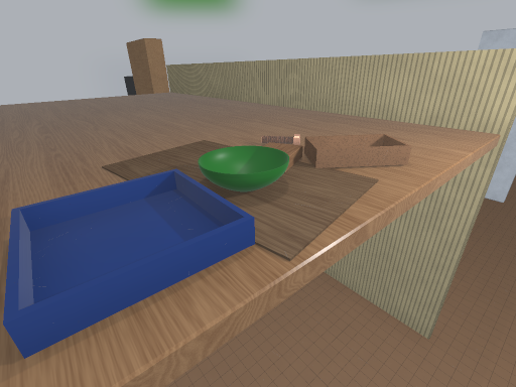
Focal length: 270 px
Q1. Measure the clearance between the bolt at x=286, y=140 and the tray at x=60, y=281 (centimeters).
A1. 23.5 cm

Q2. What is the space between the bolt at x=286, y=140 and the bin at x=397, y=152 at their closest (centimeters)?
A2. 4.2 cm

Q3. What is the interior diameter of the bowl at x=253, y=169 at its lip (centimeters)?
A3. 11.4 cm

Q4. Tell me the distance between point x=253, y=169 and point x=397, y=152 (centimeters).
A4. 22.2 cm

